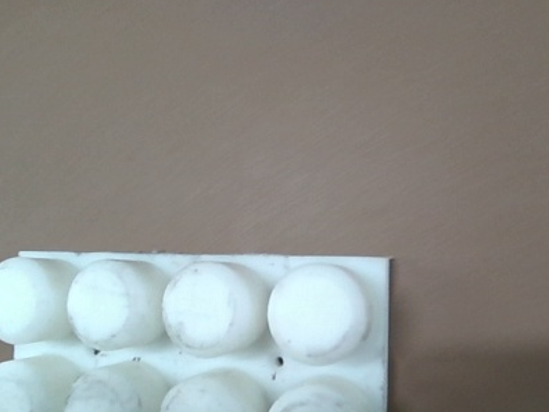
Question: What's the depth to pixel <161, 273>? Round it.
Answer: Estimated at 17 cm.

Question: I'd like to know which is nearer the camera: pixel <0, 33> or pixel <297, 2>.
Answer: Pixel <297, 2> is nearer.

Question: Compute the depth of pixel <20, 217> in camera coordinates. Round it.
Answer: Approximately 21 cm.

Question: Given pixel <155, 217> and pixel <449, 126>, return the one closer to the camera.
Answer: That's pixel <449, 126>.

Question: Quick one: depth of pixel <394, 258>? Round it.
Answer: Somewhere near 16 cm.

